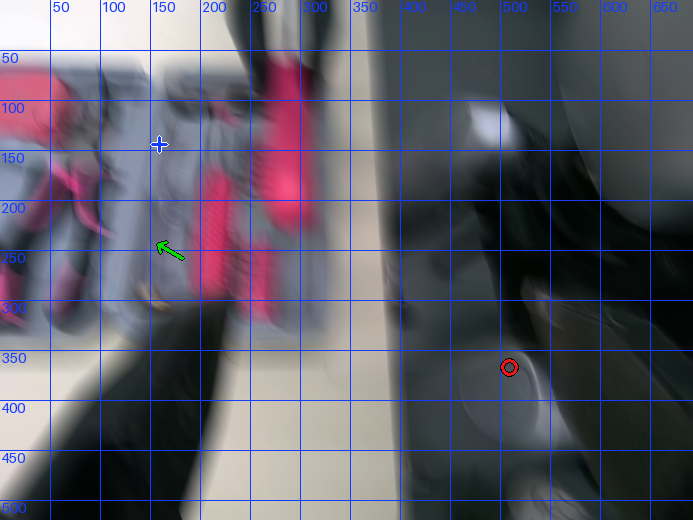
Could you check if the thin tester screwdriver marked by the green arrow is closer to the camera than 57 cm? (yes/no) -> yes
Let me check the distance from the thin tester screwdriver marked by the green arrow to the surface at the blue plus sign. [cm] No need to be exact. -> 7 cm
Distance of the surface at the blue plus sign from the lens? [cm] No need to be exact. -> 27 cm
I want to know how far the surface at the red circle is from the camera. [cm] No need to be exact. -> 30 cm
